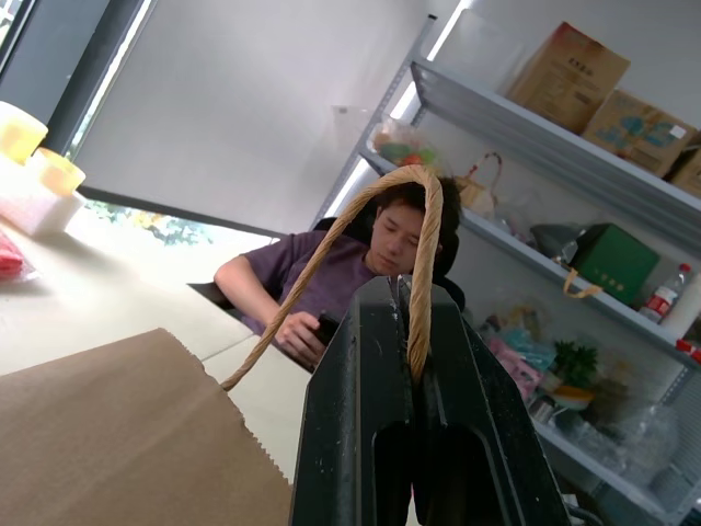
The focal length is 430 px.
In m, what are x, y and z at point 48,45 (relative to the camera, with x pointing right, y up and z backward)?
(-0.566, 0.407, -0.792)

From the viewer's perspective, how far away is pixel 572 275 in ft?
4.452

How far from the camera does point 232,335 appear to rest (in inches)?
24.78

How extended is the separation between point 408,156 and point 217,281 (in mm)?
815

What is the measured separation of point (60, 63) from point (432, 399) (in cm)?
101.7

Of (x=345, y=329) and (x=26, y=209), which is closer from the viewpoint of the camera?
(x=345, y=329)

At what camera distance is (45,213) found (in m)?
0.521

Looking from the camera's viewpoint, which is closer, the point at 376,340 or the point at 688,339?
the point at 376,340

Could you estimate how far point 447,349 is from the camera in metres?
0.069

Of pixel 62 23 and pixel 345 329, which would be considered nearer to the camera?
pixel 345 329

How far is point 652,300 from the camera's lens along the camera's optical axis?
1349mm

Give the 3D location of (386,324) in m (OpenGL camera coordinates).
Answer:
(0.006, -0.010, -0.071)

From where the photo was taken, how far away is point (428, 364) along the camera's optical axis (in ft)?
0.215

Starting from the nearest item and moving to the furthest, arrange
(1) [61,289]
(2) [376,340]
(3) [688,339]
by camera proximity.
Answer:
(2) [376,340] < (1) [61,289] < (3) [688,339]

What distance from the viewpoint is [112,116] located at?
0.858m

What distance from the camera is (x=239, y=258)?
3.468 ft

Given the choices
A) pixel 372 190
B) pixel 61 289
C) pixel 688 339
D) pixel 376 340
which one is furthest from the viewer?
pixel 688 339

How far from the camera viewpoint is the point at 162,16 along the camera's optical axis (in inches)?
33.61

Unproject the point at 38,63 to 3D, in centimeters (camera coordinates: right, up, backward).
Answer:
(-58.7, 37.6, -79.5)

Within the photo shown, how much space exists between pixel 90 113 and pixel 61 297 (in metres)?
0.538

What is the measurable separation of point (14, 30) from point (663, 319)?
1.797 metres

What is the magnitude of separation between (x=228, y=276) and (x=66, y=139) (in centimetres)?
42.8

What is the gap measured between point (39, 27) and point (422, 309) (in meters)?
1.029
